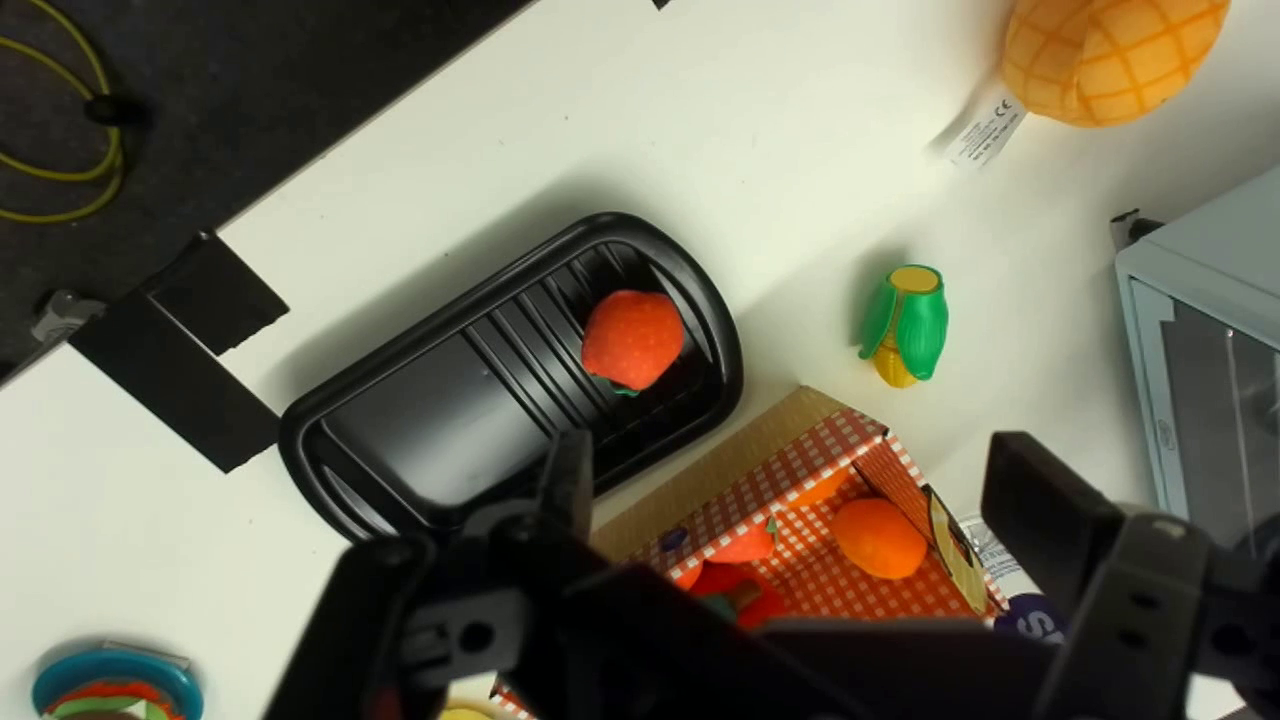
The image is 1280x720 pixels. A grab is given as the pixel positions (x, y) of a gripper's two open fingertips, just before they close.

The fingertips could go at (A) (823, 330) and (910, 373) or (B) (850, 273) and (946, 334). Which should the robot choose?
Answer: B

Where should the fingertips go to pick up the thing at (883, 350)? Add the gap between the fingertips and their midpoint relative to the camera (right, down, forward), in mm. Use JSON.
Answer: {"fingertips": [[850, 278], [958, 281]], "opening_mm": 69, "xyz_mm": [153, -47, 428]}

